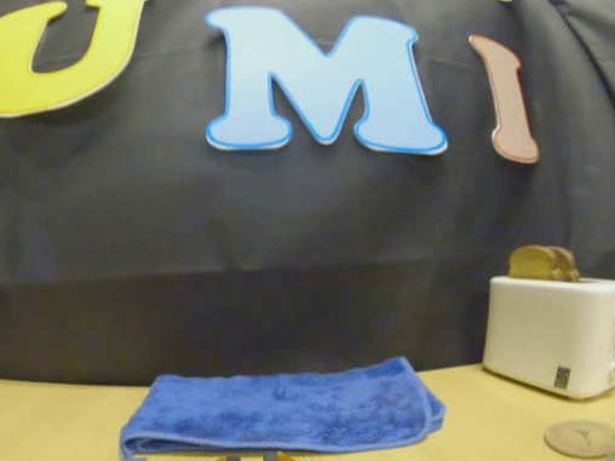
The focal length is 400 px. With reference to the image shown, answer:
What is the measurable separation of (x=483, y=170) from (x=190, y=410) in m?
0.601

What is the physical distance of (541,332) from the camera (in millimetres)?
448

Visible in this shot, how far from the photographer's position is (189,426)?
0.310m

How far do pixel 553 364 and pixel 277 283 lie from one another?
1.328 ft

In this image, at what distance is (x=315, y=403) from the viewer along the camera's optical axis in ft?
1.226

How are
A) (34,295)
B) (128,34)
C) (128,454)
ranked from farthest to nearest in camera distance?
(128,34)
(34,295)
(128,454)

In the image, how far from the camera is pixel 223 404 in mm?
365

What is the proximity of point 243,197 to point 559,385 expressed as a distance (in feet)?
1.692

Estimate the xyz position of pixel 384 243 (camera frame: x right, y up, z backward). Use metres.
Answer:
(0.111, -0.019, -0.550)

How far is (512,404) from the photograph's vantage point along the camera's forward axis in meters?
0.404

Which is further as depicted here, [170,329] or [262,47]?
[262,47]

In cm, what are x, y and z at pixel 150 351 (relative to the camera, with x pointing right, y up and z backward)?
(-21.6, -18.9, -48.1)

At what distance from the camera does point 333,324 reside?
20.78 inches

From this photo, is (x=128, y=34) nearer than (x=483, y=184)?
Yes

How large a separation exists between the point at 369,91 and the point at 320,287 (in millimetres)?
351

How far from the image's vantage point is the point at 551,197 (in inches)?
25.85

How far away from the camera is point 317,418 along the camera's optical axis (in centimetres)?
34.4

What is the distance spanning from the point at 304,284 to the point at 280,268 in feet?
0.140

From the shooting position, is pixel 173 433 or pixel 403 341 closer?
pixel 173 433

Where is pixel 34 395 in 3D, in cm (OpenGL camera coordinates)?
(-38.8, -25.9, -40.5)

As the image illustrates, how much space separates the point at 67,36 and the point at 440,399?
0.854 metres

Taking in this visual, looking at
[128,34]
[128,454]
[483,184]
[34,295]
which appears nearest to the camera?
[128,454]

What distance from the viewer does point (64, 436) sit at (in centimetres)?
30.1
